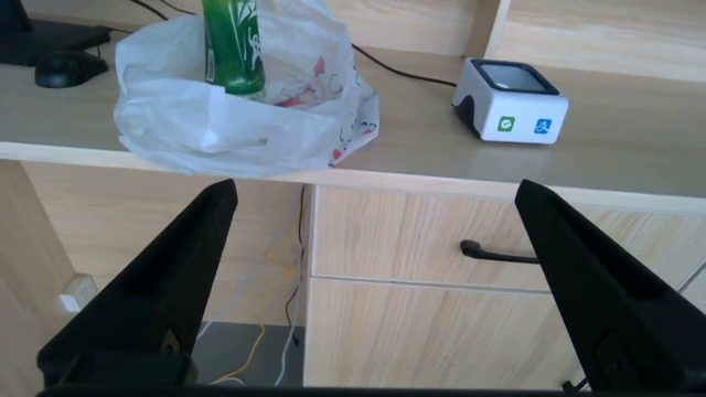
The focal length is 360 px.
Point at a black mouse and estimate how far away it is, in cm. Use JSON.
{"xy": [67, 67], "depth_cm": 40.3}
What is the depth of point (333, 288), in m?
0.40
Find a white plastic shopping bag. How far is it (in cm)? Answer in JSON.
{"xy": [200, 130], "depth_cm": 21.2}
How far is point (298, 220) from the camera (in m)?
0.87
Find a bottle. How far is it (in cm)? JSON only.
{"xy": [234, 60], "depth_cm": 38.9}
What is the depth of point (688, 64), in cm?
70.2
